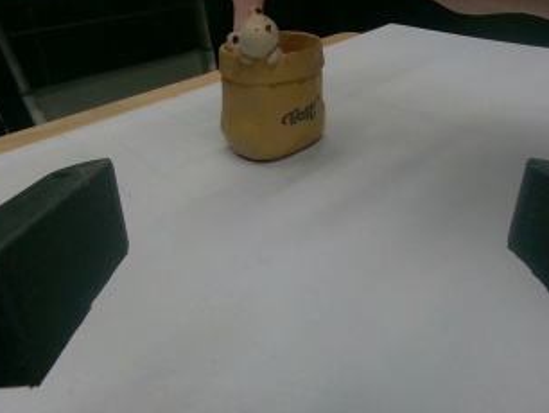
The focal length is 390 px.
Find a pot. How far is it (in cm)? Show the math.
Position in the image: (273, 105)
Opposite edges: (224, 97), (322, 94)
Size in the image = √((322 - 224)² + (97 - 94)²) = 98 px
Real size ≈ 7.4 cm
Distance from the camera = focal length · real size / size in the image = 390 · 7.4 / 98 = 29.4 cm
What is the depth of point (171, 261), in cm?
21.6
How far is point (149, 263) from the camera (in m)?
0.215
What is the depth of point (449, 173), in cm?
27.6
